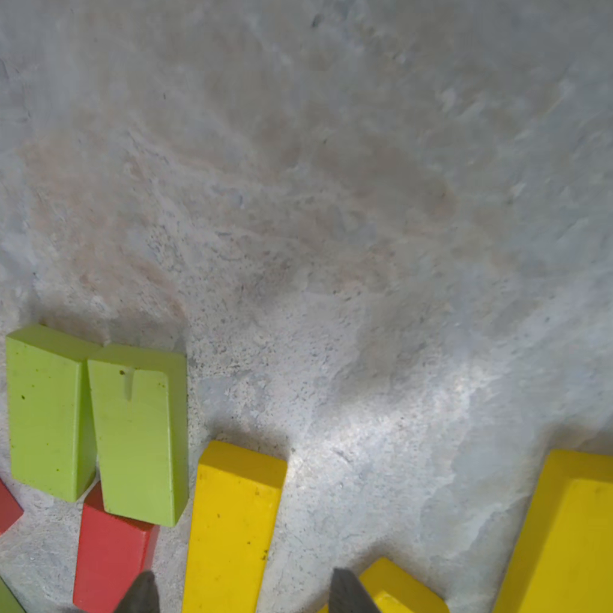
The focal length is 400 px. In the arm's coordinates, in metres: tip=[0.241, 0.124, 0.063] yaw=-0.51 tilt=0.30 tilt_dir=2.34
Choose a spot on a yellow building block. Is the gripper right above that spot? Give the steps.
Yellow building block: pixel (239, 476)
Where the gripper would land: (293, 445)
Error right in the picture ≈ -0.015 m
Error up in the picture ≈ -0.005 m
Picture right, in the arm's axes = (cos(yaw), sin(yaw)) = (cos(-0.51), sin(-0.51)) = (0.873, -0.488)
Picture up, in the arm's axes = (-sin(yaw), cos(yaw)) = (0.488, 0.873)
Move = error right × picture right + error up × picture up = -0.015 × (0.873, -0.488) + (-0.005) × (0.488, 0.873) = (-0.016, 0.003) m
New position = tip + move = (0.241, 0.124) + (-0.016, 0.003) = (0.225, 0.127) m
Length of the move = √((-0.016)² + 0.003²) = 0.016 m
Lined up (within 0.02 m)? 0.016 < 0.02, so yes
